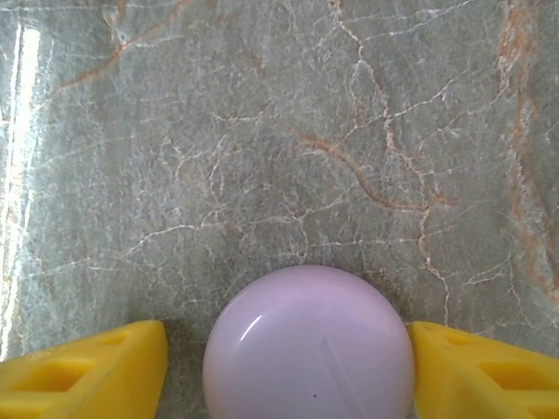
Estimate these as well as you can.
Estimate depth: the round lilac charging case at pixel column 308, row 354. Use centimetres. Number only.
7.6

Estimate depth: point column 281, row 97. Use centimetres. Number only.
9.1

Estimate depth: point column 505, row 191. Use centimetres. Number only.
9.6

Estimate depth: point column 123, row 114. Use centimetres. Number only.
8.9

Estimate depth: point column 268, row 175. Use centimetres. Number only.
9.3

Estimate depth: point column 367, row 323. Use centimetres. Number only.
7.7

